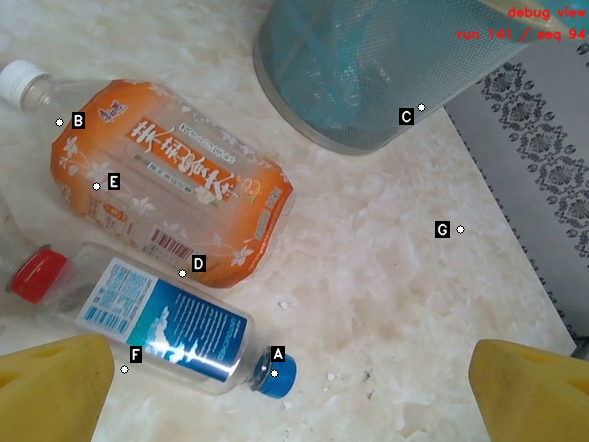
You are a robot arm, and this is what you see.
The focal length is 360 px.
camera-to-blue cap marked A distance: 24 centimeters
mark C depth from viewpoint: 37 centimeters
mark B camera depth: 26 centimeters
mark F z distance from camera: 24 centimeters
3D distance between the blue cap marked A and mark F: 10 centimeters
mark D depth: 28 centimeters
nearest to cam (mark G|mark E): Mark E
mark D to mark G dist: 38 centimeters
